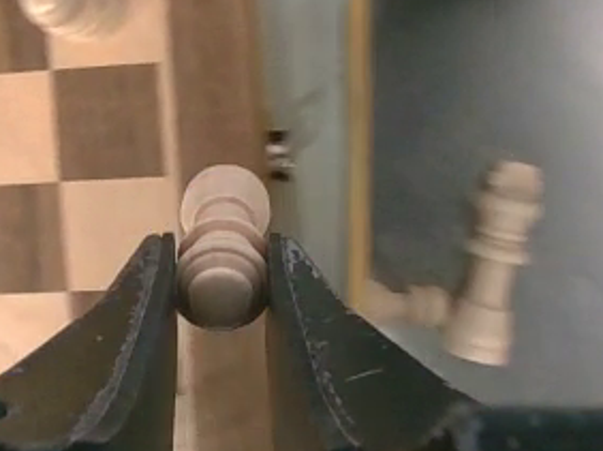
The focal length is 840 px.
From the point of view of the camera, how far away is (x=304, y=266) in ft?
0.413

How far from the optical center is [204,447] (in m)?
0.232

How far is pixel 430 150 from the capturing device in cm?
23.8

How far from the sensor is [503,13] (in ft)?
0.760

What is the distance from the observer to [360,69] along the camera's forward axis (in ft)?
0.609

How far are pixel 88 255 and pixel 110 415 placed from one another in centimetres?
15.7

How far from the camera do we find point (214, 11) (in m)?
0.214

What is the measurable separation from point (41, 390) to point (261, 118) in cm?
14.8

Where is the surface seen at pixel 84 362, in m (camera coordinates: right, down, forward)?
(-0.023, 0.014, 0.089)

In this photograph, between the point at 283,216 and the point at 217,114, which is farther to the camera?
the point at 283,216

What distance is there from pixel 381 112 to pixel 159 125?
63 millimetres

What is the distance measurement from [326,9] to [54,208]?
0.094 meters

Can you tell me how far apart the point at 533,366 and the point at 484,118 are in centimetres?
7.2

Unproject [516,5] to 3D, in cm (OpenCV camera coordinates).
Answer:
(5.9, -6.1, 23.1)

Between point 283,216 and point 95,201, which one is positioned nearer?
point 95,201

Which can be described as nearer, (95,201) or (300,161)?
(95,201)

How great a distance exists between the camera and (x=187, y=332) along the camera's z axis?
0.228m

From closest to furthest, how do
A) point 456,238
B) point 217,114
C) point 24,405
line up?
point 24,405
point 217,114
point 456,238

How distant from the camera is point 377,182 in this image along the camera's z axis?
0.785 ft

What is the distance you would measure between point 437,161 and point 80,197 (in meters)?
0.099

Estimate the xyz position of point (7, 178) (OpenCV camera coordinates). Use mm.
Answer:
(-80, -13, 222)

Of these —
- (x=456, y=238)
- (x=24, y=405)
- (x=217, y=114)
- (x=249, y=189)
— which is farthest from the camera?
(x=456, y=238)

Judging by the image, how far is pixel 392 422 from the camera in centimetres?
7.3
